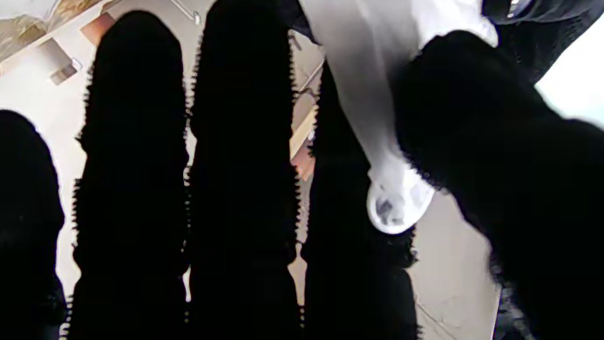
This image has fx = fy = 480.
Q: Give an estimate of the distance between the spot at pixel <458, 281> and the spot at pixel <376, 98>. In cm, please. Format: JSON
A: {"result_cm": 117.6}
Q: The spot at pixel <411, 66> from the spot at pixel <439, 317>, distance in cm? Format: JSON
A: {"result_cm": 110.8}
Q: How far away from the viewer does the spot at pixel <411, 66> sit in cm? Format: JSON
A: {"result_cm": 9.1}
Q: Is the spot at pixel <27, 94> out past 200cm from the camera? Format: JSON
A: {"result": false}
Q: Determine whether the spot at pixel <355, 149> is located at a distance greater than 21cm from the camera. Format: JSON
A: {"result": false}
